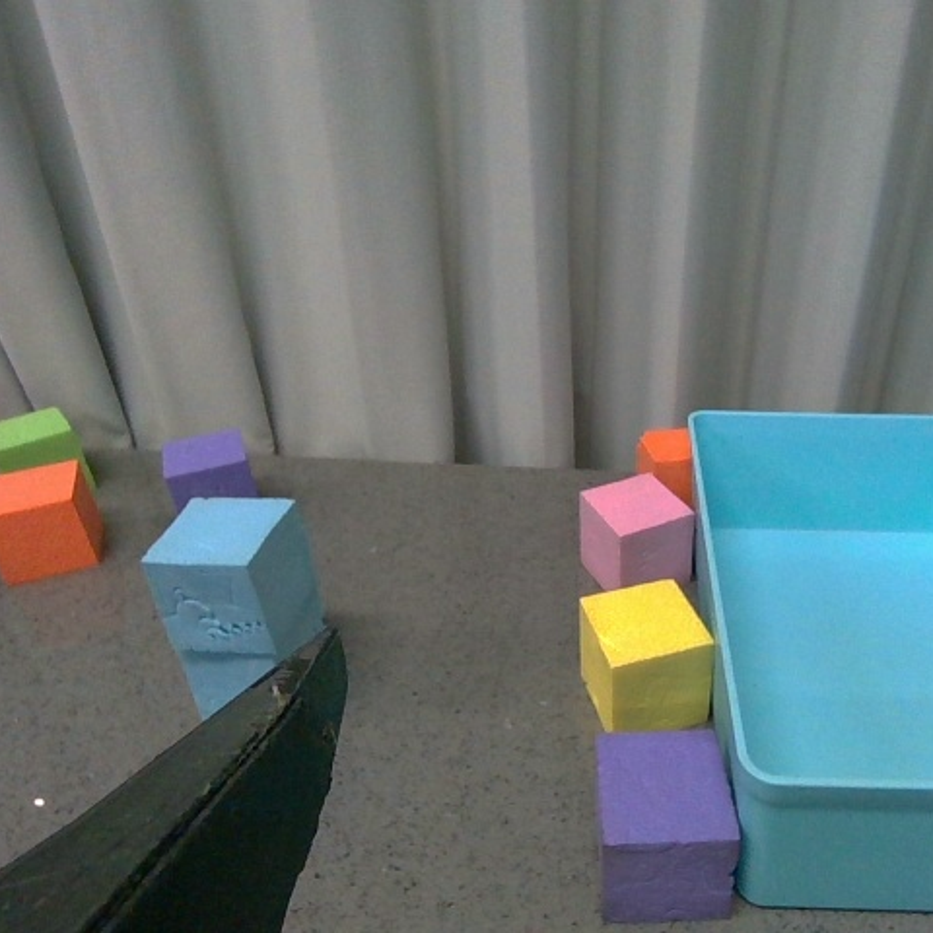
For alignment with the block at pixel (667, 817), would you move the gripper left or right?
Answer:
Hmm, right.
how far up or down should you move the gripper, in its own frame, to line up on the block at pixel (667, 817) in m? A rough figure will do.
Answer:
Moving 0.22 meters down aligns it.
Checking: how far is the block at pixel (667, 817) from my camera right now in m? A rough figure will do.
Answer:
Close to 0.33 meters.
